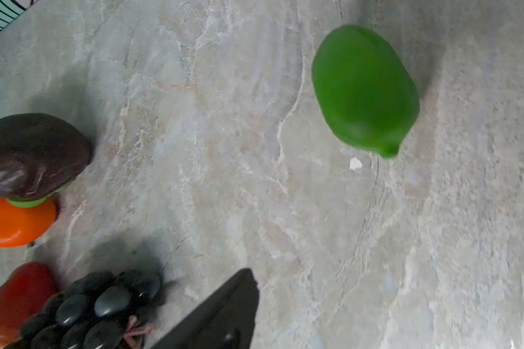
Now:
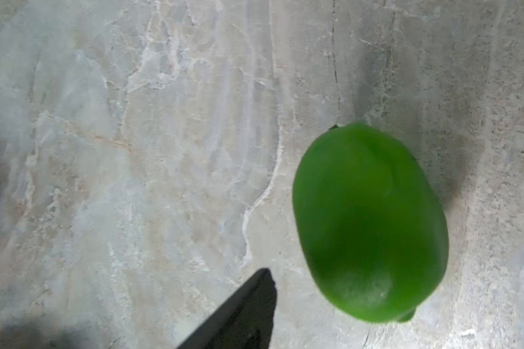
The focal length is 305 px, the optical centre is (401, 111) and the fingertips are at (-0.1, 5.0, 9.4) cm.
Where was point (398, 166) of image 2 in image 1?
[380, 45]
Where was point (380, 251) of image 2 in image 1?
[375, 100]
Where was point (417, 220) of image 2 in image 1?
[395, 78]
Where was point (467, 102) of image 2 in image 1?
[432, 18]
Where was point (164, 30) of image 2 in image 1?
[221, 2]
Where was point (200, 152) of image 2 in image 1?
[246, 85]
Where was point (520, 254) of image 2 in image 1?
[476, 121]
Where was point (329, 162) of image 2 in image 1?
[337, 47]
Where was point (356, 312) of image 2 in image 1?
[362, 141]
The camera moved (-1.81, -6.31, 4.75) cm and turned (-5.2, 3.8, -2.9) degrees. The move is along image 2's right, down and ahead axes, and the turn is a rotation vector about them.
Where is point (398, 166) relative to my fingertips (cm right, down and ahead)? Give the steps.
Match in image 1: (380, 45)
Lens distortion: small
Corrected for the turn = (380, 45) rotated by (5.2, -3.8, 2.9) degrees = (363, 13)
Parallax in y = 13 − 166 = -153 px
Pixels from centre = 13 − 111 = -98 px
Depth = (focal length × move down − pixels from centre × move ahead) / parallax = (305 × (-6.31) − (-98) × 4.75) / (-153) = (-1924.55 − (-465.5)) / (-153) = -1459.05 / (-153) = 9.5 cm
Right of the camera = (x − centre x) × depth / focal length = (398 − 401) × 9.5 / 305 = -0.1 cm
Down from the camera = (y − centre y) × depth / focal length = (166 − 111) × 9.5 / 305 = 1.7 cm
Offset = (right, down, depth) − fingertips = (-0.1, 1.7, 9.5) − (-0.1, 5.0, 9.4) = (0.0, -3.3, 0.1) cm
If I closed now, would that point be between the fingertips? no
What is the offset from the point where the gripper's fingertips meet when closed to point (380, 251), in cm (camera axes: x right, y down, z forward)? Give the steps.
Match in image 1: (375, 100)
Lens distortion: small
Corrected for the turn = (375, 100) rotated by (5.2, -3.8, 2.9) degrees = (356, 70)
Parallax in y = 70 − 251 = -181 px
Pixels from centre = 70 − 111 = -41 px
Depth = (focal length × move down − pixels from centre × move ahead) / parallax = (305 × (-6.31) − (-41) × 4.75) / (-181) = (-1924.55 − (-194.75)) / (-181) = -1729.8 / (-181) = 9.6 cm
Right of the camera ≈ -0.7 cm
Down from the camera ≈ 4.1 cm
Offset = (right, down, depth) − fingertips = (-0.7, 4.1, 9.6) − (-0.1, 5.0, 9.4) = (-0.6, -0.9, 0.2) cm
If I closed now, would that point be between the fingertips? yes
